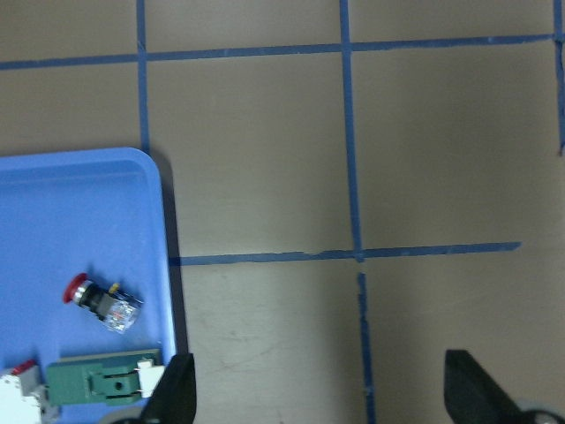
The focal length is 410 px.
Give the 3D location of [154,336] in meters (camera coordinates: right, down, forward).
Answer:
(-0.152, 0.142, 0.476)

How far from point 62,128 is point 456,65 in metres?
0.464

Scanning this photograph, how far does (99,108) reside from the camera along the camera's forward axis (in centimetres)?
47.9

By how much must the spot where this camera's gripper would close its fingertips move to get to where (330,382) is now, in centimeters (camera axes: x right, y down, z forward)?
(4.0, 13.9, 31.4)

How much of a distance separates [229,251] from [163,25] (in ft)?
0.899

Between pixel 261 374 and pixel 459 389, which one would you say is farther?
pixel 261 374

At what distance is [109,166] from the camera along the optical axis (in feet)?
1.509

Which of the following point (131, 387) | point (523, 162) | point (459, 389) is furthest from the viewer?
point (523, 162)

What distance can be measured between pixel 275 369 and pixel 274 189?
209 millimetres

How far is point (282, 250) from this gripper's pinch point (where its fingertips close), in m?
0.316

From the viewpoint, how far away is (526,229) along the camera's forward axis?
1.534 ft

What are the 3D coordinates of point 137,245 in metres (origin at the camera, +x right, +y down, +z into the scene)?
(-0.172, 0.037, 0.477)

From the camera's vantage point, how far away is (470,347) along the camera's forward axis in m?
0.470

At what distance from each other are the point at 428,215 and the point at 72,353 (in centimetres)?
44.4

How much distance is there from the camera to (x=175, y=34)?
476 millimetres

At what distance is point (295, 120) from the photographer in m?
0.474

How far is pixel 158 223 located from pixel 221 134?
124 millimetres

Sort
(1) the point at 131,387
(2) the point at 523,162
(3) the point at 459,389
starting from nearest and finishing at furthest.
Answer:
(3) the point at 459,389 < (1) the point at 131,387 < (2) the point at 523,162

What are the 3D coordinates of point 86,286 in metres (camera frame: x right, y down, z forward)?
(-0.218, 0.080, 0.451)

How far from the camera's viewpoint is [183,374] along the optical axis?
0.431 feet

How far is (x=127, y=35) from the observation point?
47.7 centimetres

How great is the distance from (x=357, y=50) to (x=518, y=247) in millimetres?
292

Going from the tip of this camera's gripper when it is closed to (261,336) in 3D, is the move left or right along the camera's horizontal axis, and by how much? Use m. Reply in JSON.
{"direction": "left", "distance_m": 0.039}

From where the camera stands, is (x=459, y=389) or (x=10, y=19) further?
(x=10, y=19)

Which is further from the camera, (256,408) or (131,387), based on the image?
(256,408)

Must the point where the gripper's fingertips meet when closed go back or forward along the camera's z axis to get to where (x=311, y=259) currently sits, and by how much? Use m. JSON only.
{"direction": "forward", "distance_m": 0.314}

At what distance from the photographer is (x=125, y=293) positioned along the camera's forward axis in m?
0.476
